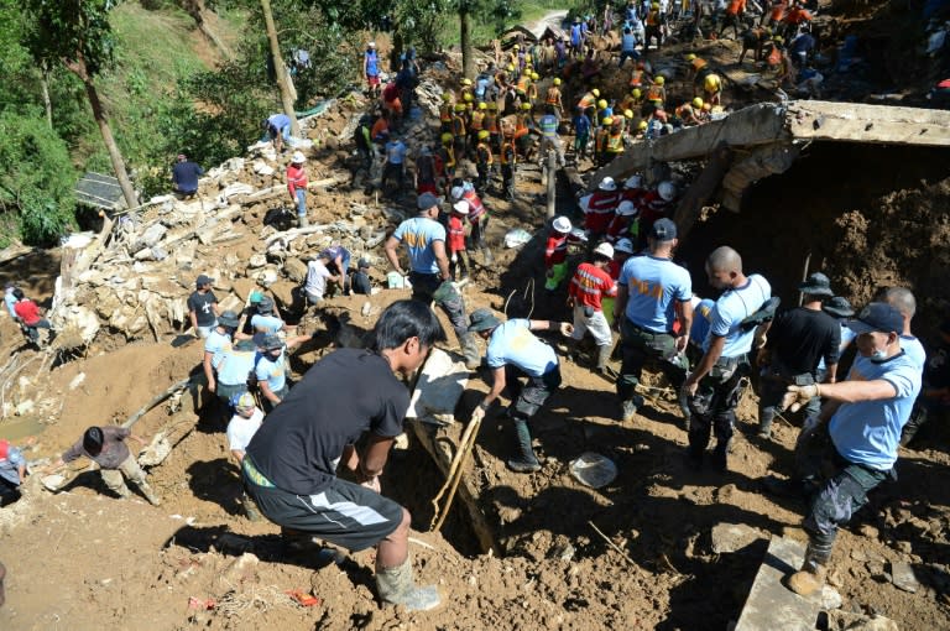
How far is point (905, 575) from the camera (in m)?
3.75
